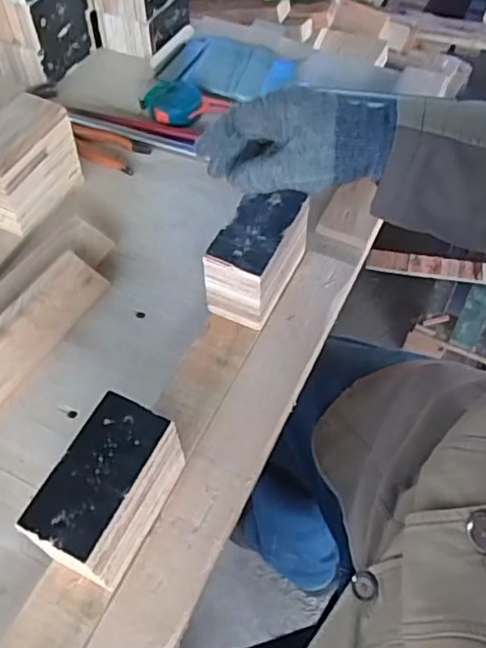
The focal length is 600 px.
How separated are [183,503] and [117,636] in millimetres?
110

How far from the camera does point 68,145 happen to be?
673mm

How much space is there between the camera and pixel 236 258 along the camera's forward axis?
0.542 meters

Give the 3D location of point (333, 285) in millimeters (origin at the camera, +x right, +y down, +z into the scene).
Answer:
(96, -41, 633)

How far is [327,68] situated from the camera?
2.858 feet

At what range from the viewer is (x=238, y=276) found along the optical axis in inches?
21.40

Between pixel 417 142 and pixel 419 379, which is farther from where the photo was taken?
pixel 419 379

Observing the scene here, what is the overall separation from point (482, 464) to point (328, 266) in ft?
1.169

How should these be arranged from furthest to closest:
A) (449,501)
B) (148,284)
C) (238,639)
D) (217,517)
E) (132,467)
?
(238,639), (148,284), (217,517), (132,467), (449,501)

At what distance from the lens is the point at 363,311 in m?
1.441

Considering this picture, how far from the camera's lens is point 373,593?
1.468 ft

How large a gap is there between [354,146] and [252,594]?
2.712ft

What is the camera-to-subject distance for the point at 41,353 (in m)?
0.590

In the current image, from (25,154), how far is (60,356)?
215mm

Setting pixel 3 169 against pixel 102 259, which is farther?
pixel 102 259

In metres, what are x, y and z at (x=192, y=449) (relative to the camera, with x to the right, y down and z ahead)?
(-0.045, 0.110, 0.526)

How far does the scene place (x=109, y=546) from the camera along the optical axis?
415mm

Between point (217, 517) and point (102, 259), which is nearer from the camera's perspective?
point (217, 517)

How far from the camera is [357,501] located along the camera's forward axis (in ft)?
1.718

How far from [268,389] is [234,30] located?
0.627 metres

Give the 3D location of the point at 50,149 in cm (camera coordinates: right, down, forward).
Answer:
(-21.0, -19.0, 64.7)

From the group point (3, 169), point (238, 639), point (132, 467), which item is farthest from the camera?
point (238, 639)

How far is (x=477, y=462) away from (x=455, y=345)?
94.0 centimetres
